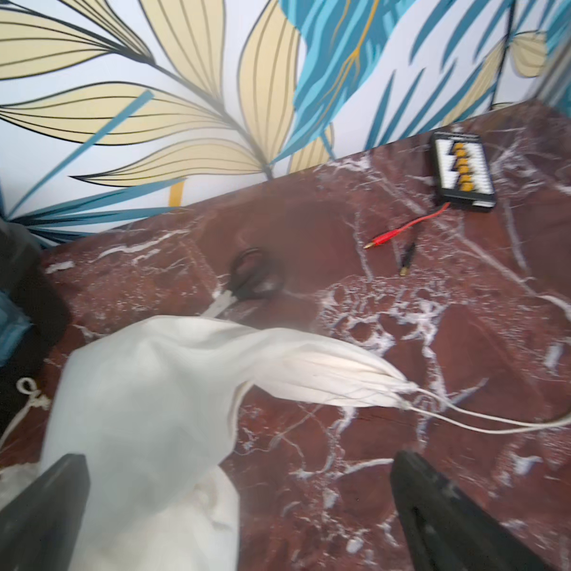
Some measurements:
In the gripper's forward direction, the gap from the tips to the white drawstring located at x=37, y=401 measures 16.5 cm.
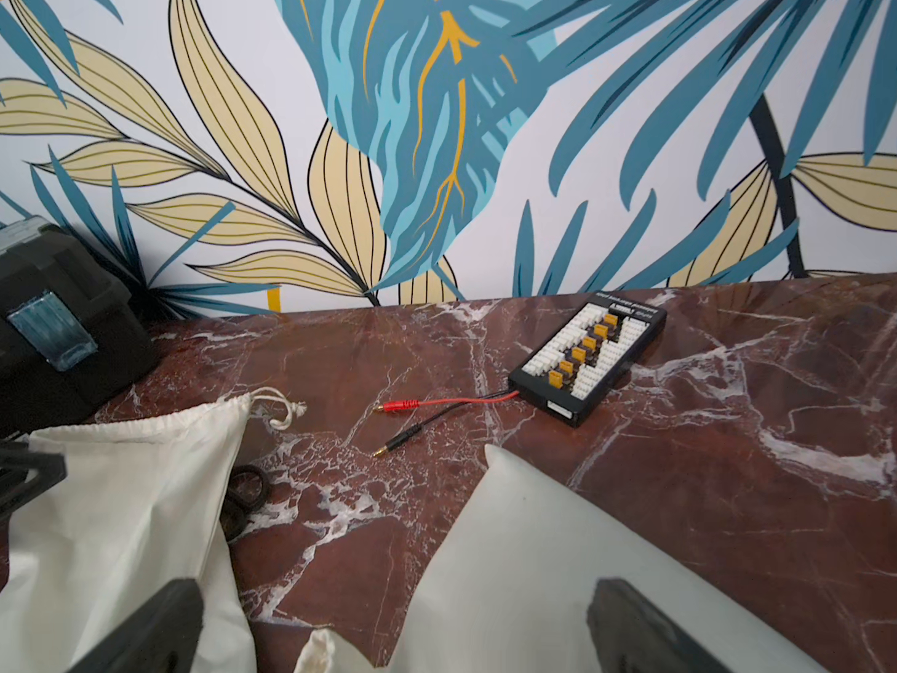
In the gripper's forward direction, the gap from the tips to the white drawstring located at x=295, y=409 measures 30.2 cm.
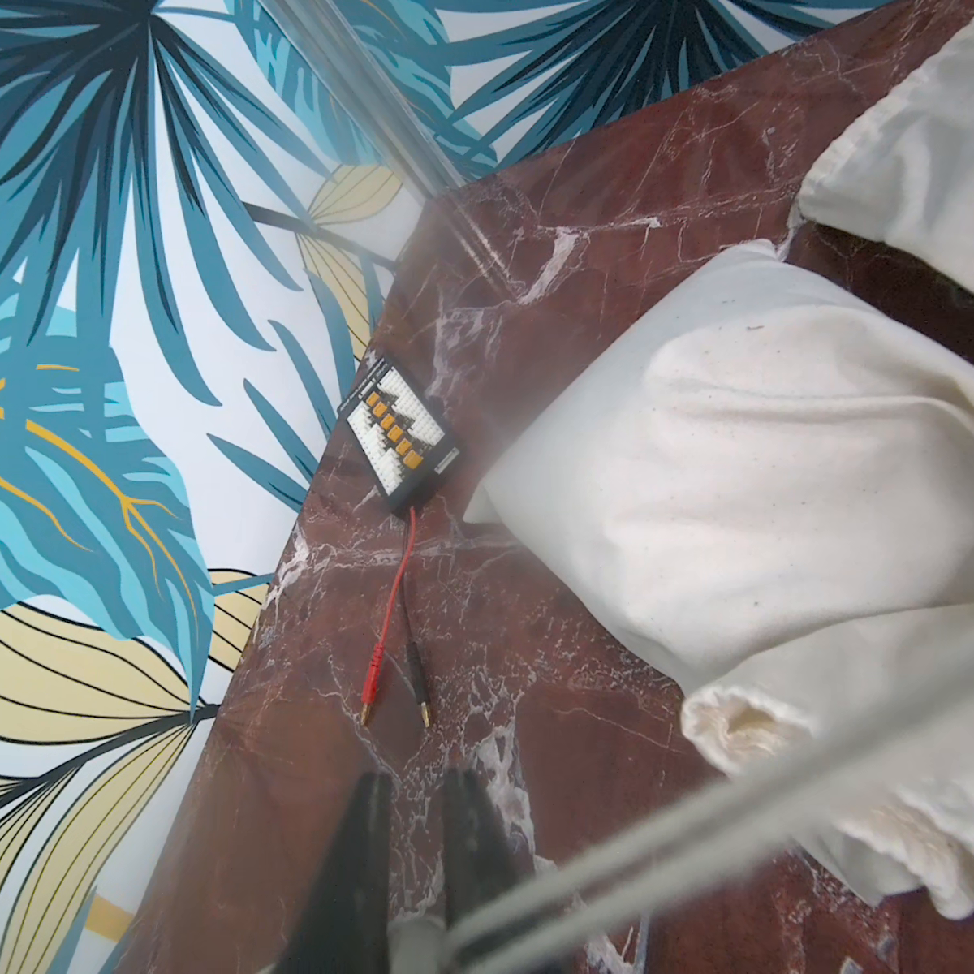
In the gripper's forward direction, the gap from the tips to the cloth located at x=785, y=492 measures 10.9 cm.
